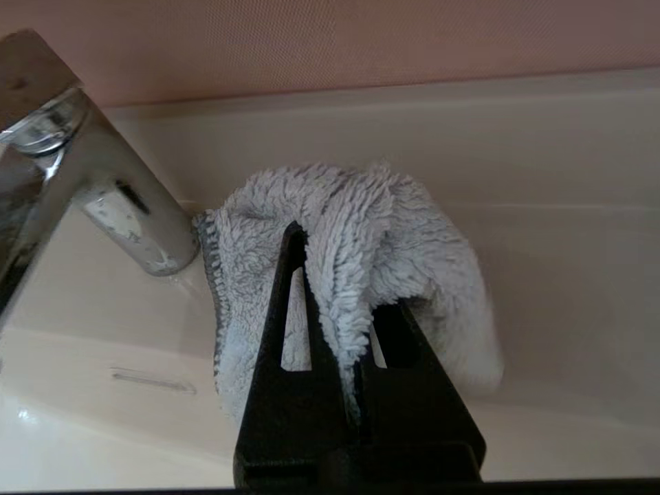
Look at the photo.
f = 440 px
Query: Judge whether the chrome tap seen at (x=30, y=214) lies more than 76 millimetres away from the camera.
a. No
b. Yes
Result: b. Yes
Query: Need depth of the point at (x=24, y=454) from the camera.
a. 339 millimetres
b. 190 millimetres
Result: a. 339 millimetres
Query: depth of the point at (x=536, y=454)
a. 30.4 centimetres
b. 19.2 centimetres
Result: b. 19.2 centimetres
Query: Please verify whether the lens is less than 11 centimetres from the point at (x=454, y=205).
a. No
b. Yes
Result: a. No
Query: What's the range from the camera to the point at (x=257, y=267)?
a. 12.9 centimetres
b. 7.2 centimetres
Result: a. 12.9 centimetres
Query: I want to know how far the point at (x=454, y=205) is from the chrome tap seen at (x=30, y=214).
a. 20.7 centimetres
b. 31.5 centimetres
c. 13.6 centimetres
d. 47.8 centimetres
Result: a. 20.7 centimetres
